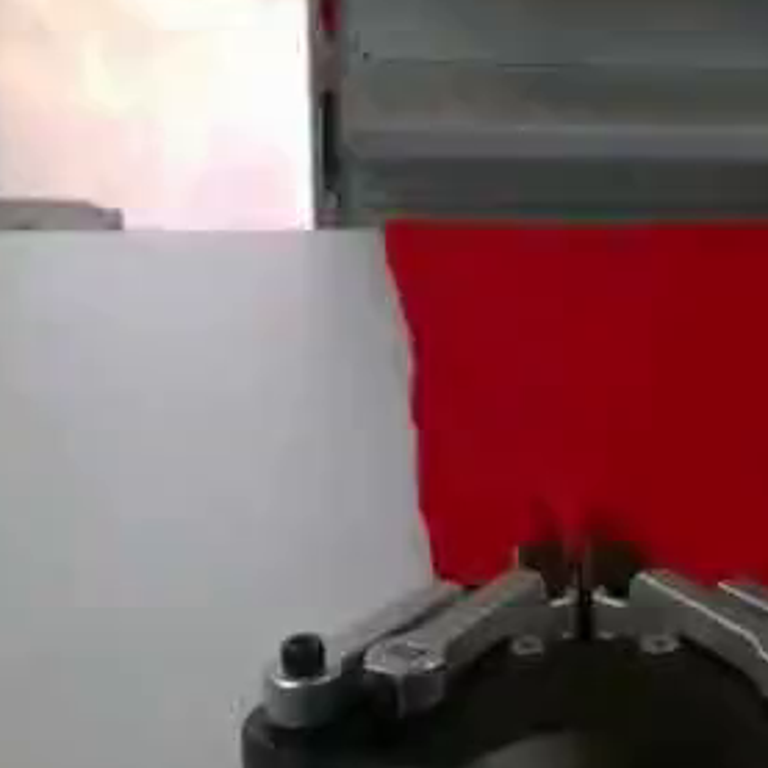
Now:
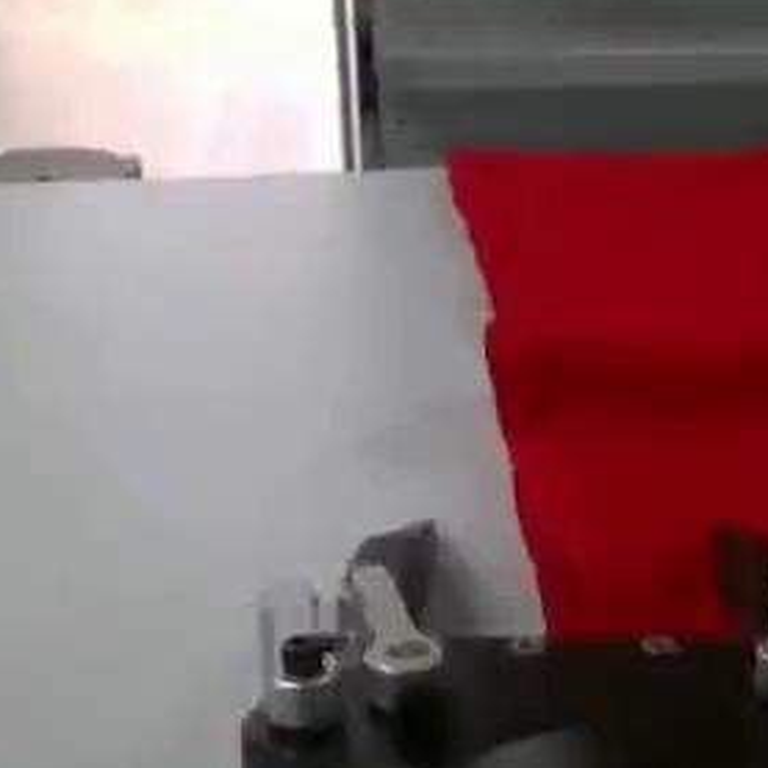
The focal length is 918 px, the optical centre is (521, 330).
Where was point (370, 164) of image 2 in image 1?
[328, 221]
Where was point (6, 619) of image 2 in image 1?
[18, 541]
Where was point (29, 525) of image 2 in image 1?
[33, 483]
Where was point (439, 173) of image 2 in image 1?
[380, 239]
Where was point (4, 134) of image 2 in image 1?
out of view
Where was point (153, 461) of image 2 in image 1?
[126, 444]
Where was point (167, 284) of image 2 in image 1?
[143, 318]
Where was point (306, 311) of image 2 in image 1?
[251, 342]
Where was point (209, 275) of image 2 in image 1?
[176, 312]
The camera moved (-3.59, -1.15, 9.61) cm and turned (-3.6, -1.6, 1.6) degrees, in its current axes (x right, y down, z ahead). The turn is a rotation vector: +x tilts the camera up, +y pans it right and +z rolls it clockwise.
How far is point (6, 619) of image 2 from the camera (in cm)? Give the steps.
Same point in image 1: (18, 541)
Lens distortion: small
Corrected for the turn = (18, 541) rotated by (3.6, 1.6, -1.6) degrees = (62, 492)
Shift in y = 492 - 619 = -127 px
Pixels from centre = 492 - 330 = 162 px
Depth = (focal length * move down - pixels from centre * move ahead) / shift = (918 * (-1.15) - 162 * 9.61) / (-127) = (-1055.7 - 1556.82) / (-127) = -2612.52 / (-127) = 20.6 cm
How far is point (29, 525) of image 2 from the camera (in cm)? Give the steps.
Same point in image 1: (33, 483)
Lens distortion: small
Corrected for the turn = (33, 483) rotated by (3.6, 1.6, -1.6) degrees = (73, 435)
Shift in y = 435 - 525 = -90 px
Pixels from centre = 435 - 330 = 105 px
Depth = (focal length * move down - pixels from centre * move ahead) / shift = (918 * (-1.15) - 105 * 9.61) / (-90) = (-1055.7 - 1009.05) / (-90) = -2064.75 / (-90) = 22.9 cm
